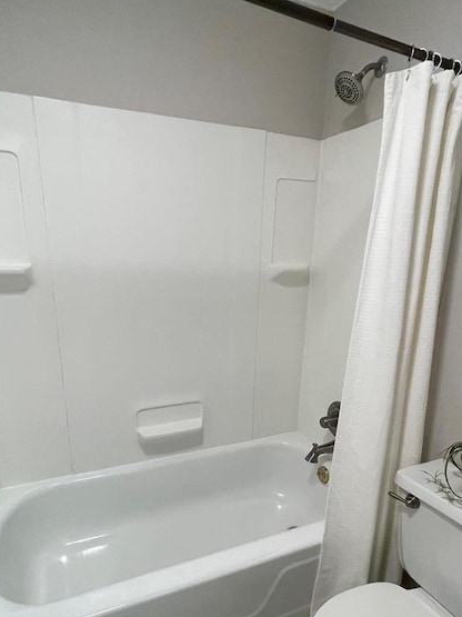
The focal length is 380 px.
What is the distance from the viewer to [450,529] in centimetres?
96

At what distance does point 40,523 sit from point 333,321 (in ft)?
5.19

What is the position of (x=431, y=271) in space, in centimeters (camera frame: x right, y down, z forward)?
(61, -10, 118)

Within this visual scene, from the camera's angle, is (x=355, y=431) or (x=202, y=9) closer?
(x=355, y=431)

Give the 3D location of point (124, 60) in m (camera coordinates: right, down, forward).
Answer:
(-0.39, -0.90, 1.56)

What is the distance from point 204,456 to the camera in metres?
1.85

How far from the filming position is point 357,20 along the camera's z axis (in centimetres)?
171

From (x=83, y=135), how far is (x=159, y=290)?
0.63 meters

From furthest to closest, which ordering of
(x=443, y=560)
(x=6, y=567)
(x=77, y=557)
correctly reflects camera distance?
1. (x=77, y=557)
2. (x=6, y=567)
3. (x=443, y=560)

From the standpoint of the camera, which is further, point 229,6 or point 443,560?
point 229,6

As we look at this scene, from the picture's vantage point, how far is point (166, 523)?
1.72 m

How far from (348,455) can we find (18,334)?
4.30 feet

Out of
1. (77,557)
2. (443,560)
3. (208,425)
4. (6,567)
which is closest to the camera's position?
(443,560)

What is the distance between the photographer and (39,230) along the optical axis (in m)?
1.50

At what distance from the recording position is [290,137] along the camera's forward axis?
6.03 ft

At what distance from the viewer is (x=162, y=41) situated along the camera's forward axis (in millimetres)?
1601

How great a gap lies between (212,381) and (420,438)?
0.98m

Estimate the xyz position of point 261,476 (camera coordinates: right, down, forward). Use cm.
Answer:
(17, 93, 198)

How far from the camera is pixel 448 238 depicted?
49.9 inches

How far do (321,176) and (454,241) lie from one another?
804mm

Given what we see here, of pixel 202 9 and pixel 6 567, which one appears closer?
pixel 6 567

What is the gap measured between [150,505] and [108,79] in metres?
1.80

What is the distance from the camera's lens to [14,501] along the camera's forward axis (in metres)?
1.47
